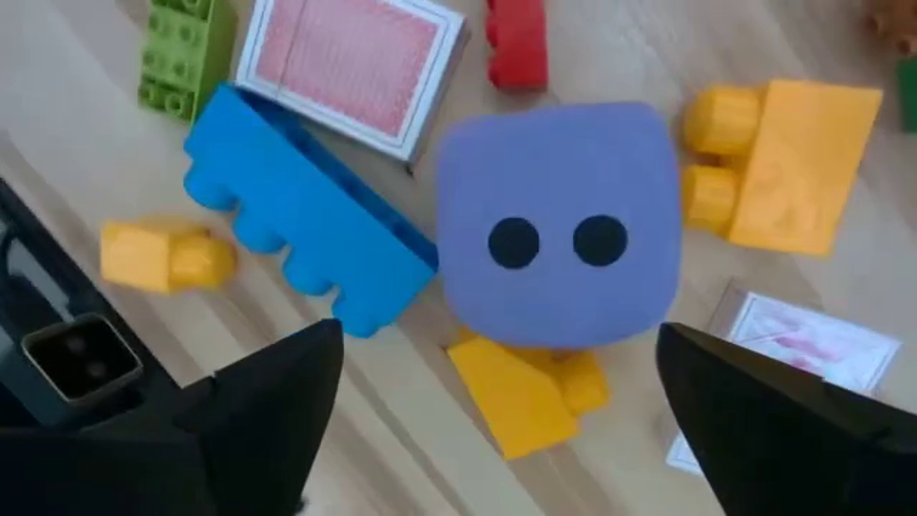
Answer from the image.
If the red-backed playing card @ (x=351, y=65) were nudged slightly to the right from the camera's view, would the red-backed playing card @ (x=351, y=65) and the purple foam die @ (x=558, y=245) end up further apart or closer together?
closer together
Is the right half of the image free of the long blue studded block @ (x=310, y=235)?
yes
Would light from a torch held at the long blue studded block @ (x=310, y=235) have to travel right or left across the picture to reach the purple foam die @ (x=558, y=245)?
right
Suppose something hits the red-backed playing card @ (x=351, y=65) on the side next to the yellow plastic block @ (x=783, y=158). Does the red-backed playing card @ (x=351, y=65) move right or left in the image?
left
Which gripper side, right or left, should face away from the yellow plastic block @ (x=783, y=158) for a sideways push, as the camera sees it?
left
